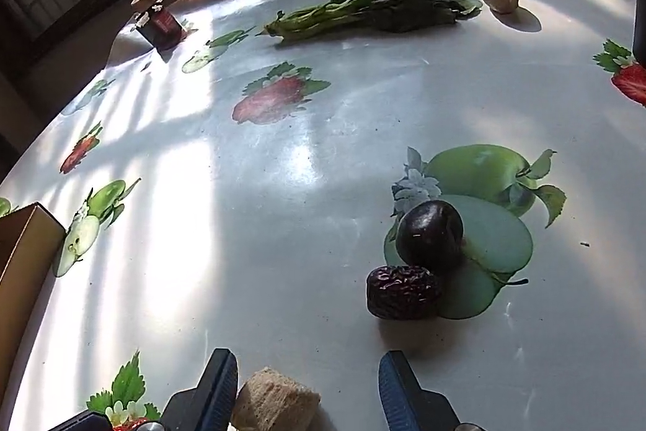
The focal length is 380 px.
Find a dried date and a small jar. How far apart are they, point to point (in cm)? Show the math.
Dried date: at (402, 291), depth ≈ 12.3 cm
Small jar: at (160, 21), depth ≈ 46.5 cm
Offset across the image ≈ 45.0 cm
Depth offset = 46.5 - 12.3 = 34.2 cm
Total distance = sqrt(offset across the image^2 + depth offset^2) = sqrt(45.0^2 + 34.2^2) = 56.5 cm
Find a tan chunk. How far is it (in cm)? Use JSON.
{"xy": [278, 415], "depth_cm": 11.0}
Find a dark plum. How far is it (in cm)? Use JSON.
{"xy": [429, 235], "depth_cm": 12.6}
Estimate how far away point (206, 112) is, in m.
0.281
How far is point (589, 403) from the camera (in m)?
0.090
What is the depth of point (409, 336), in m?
0.129
